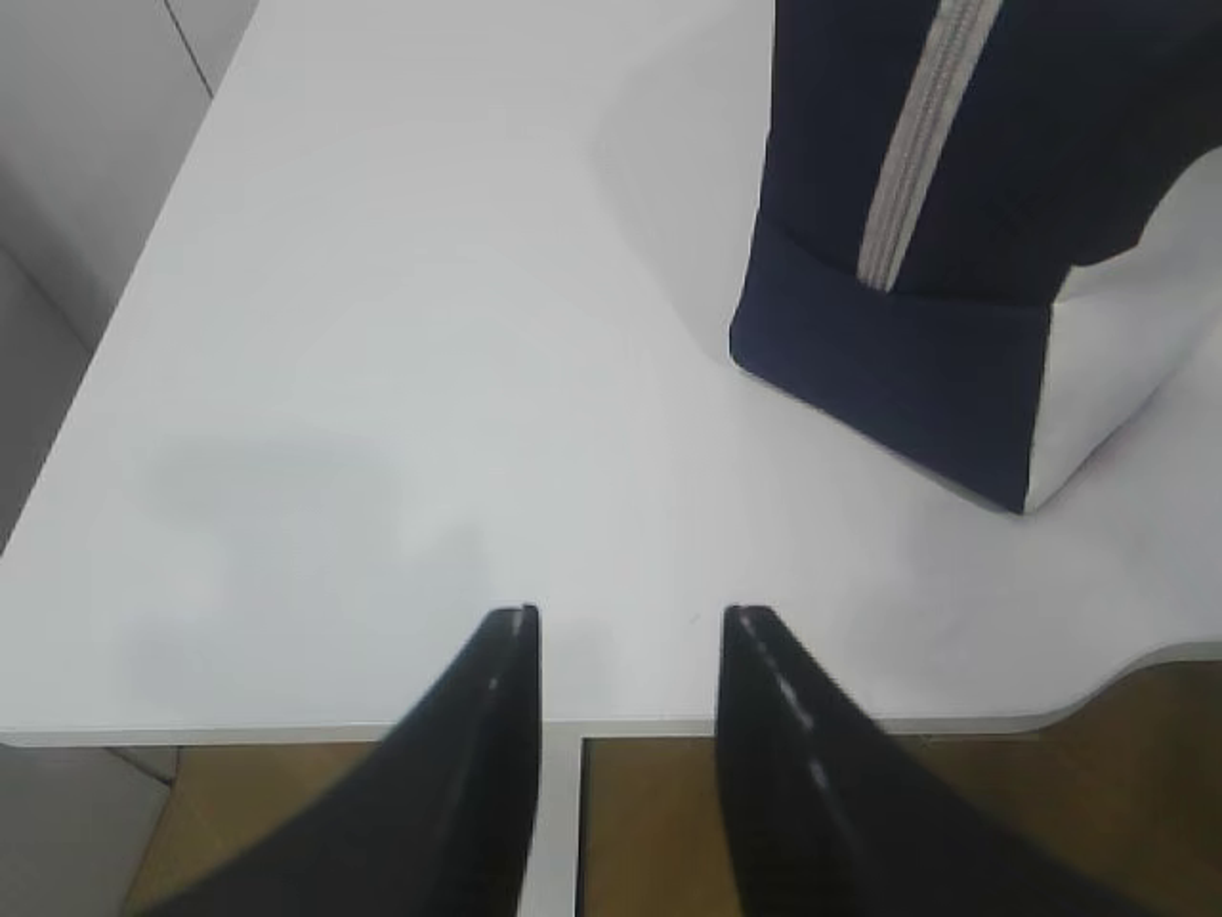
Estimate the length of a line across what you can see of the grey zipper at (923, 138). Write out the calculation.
Physical size ≈ 1.3 cm
Opposite edges: (895, 128), (943, 146)
Size in pixels = √((943 − 895)² + (146 − 128)²) = 51 px
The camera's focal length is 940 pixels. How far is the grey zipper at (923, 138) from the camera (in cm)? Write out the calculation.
Distance = focal length × physical size / size in pixels = 940 × 1.3 / 51 = 24.0 cm
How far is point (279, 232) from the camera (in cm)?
44.6
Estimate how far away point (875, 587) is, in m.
0.314
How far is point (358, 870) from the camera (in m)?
0.066
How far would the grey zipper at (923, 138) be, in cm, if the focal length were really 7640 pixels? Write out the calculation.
Distance = focal length × physical size / size in pixels = 7640 × 1.3 / 51 = 194.7 cm
